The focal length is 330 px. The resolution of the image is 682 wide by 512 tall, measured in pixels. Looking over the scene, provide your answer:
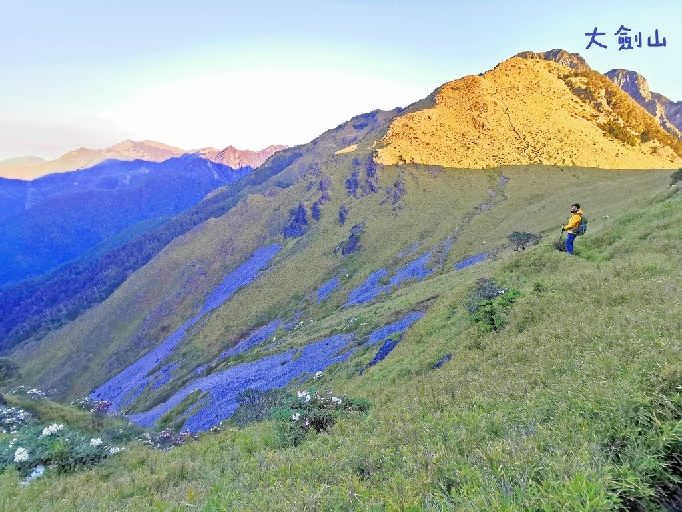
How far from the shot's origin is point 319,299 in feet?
241

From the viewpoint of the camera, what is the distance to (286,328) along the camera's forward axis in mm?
66688

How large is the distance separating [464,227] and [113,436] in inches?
2833

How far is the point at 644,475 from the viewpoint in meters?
2.97

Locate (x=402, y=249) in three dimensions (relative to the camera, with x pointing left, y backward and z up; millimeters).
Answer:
(-14323, -76562, 1471)

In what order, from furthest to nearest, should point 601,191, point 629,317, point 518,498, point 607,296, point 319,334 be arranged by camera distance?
point 601,191 > point 319,334 > point 607,296 > point 629,317 > point 518,498

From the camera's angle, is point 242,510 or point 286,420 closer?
point 242,510

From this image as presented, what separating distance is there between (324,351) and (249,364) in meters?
17.6

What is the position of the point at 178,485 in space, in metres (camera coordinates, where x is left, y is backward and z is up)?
(3.07, -6.20, -4.31)

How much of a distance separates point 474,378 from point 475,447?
3946 millimetres

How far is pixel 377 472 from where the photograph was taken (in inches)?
175

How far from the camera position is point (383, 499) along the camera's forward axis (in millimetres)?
3504

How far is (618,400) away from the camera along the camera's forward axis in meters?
3.76

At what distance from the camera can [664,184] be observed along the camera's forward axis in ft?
173

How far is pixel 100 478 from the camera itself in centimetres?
702

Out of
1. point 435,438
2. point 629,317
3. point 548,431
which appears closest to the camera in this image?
point 548,431

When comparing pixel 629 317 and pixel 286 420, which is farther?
pixel 286 420

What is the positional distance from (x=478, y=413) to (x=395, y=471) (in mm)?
2025

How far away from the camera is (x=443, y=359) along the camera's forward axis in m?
12.2

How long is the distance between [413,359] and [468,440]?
32.7 ft

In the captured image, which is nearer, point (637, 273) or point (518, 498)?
point (518, 498)

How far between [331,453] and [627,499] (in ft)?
13.5

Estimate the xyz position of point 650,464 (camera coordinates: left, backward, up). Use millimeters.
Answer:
(-2802, -2982, -1885)
